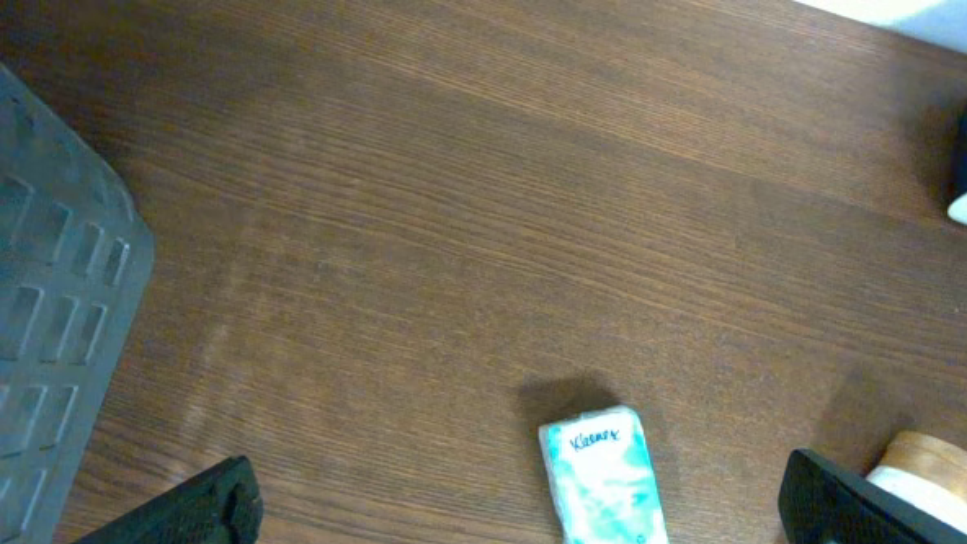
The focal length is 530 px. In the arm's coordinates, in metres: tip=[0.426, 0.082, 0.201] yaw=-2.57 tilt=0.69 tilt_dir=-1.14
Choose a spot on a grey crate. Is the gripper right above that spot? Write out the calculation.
Grey crate: pixel (74, 234)
Going straight down, the gripper lands at: (480, 436)
Offset right in the image ≈ -0.170 m
Offset up in the image ≈ 0.081 m
Image right, in the arm's axes = (cos(yaw), sin(yaw)) = (cos(-2.57), sin(-2.57)) = (-0.841, -0.541)
Image up, in the arm's axes = (-sin(yaw), cos(yaw)) = (0.541, -0.841)
Move = offset right · image right + offset up · image up = -0.170 · (-0.841, -0.541) + 0.081 · (0.541, -0.841) = (0.187, 0.024) m
Target = tip + move = (0.426, 0.082) + (0.187, 0.024) = (0.613, 0.106) m
Length of the move = √(0.187² + 0.024²) = 0.189 m
Lined up (within 0.02 m)? 0.189 ≥ 0.02, so no
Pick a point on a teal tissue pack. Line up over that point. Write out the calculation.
Teal tissue pack: pixel (593, 443)
Going straight down, the gripper lands at: (480, 436)
Offset right in the image ≈ 0.058 m
Offset up in the image ≈ -0.002 m
Image right, in the arm's axes = (cos(yaw), sin(yaw)) = (cos(-2.57), sin(-2.57)) = (-0.841, -0.541)
Image up, in the arm's axes = (-sin(yaw), cos(yaw)) = (0.541, -0.841)
Move = offset right · image right + offset up · image up = 0.058 · (-0.841, -0.541) + (-0.002) · (0.541, -0.841) = (-0.050, -0.030) m
Target = tip + move = (0.426, 0.082) + (-0.050, -0.030) = (0.376, 0.052) m
Length of the move = √((-0.050)² + (-0.030)²) = 0.058 m
Lined up to begin with (within 0.02 m)? 0.058 ≥ 0.02, so no
